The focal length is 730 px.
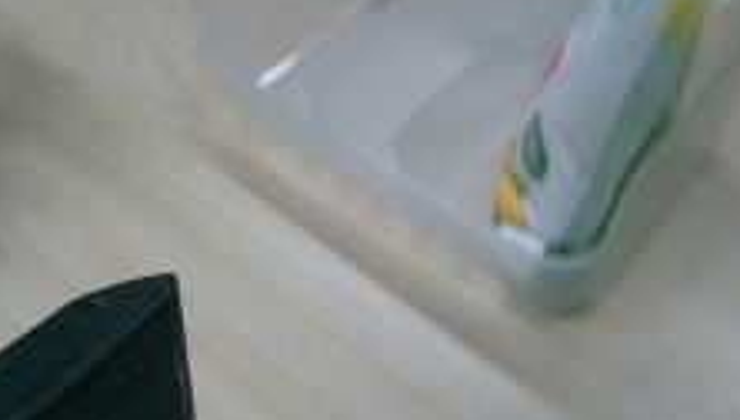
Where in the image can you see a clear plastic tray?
(321, 18)

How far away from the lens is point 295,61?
1.334 feet

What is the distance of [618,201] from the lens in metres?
0.234

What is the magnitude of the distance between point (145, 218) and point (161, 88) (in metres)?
0.087

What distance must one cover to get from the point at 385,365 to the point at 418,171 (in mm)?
80

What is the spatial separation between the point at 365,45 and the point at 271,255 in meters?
0.103

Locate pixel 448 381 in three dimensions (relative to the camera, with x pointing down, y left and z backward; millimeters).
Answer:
(68, -31, -281)

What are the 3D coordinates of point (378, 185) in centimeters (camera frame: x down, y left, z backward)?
(-1.0, -0.4, -30.8)

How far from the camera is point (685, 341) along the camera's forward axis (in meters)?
0.270

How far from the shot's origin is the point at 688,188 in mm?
311

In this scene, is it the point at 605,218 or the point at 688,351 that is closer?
the point at 605,218

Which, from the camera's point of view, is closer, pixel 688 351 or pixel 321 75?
pixel 688 351

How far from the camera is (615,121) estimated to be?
21.3cm

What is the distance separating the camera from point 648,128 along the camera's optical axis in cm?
21.6

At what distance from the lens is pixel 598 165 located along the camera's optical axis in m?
0.224

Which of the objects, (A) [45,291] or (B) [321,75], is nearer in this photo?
(B) [321,75]

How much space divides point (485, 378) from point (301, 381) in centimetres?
7.4

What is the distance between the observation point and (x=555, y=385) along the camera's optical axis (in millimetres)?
271
